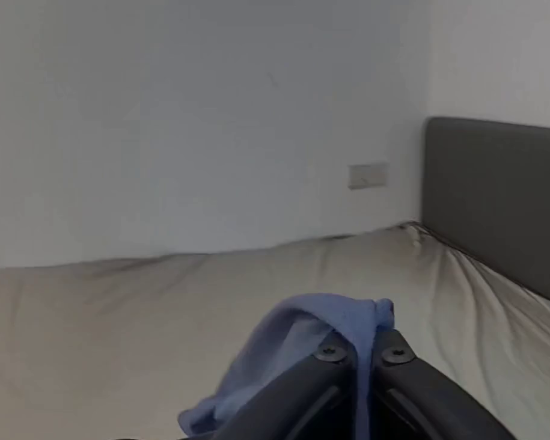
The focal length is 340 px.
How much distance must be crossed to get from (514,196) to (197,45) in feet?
3.873

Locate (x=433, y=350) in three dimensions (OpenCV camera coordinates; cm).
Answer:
(35.0, 31.6, 70.6)

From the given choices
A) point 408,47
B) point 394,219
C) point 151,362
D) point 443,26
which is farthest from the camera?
point 394,219

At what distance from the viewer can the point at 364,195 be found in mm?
1394

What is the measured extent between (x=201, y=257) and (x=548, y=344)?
118.0 cm

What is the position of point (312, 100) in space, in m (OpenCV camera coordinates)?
(0.131, -0.453, 1.240)

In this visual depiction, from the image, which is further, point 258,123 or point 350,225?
point 350,225

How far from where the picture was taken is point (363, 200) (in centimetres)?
140.0

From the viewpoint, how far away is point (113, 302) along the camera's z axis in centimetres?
104.0

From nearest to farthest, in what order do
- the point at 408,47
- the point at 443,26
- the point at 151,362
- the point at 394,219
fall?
the point at 151,362
the point at 443,26
the point at 408,47
the point at 394,219

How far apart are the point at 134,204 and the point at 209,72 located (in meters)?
0.559

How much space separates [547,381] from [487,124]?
79.6cm

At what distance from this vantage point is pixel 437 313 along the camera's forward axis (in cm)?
83.5

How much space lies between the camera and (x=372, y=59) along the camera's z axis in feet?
3.982

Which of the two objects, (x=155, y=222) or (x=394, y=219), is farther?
(x=394, y=219)

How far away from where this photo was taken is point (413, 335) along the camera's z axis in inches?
30.48

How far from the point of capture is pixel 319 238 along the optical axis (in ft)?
4.633

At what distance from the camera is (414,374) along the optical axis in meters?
0.077

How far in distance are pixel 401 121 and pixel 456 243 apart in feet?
1.830

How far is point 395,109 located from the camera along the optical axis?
129.2cm

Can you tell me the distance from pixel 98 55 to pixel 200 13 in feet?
1.333

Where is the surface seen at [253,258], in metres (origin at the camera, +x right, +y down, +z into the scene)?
(-0.081, 0.144, 1.289)

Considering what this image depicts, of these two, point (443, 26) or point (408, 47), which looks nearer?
point (443, 26)
